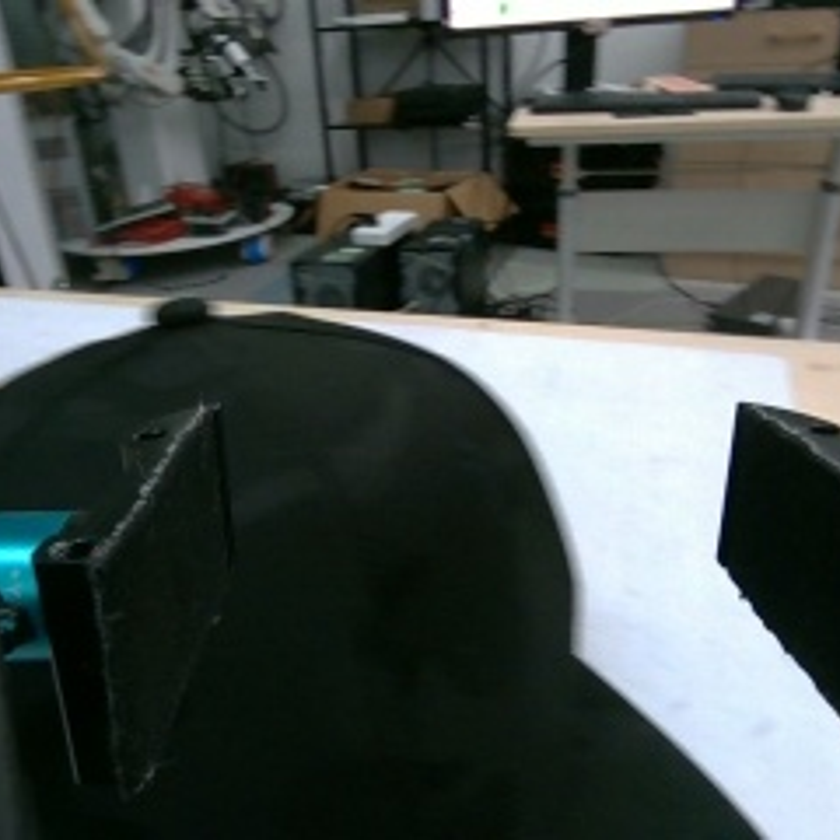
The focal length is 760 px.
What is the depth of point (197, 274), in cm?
290.6
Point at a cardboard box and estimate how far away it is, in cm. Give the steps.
Position in the image: (432, 194)
Endpoints: (319, 204), (507, 196)
Size in pixels = sqrt((507 - 319)^2 + (204 - 196)^2) = 188 px
Actual size ≈ 67.9 cm
Distance = focal length * actual size / size in pixels = 760 * 67.9 / 188 = 274.5 cm
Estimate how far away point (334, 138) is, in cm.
332.3
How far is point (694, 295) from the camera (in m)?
2.374
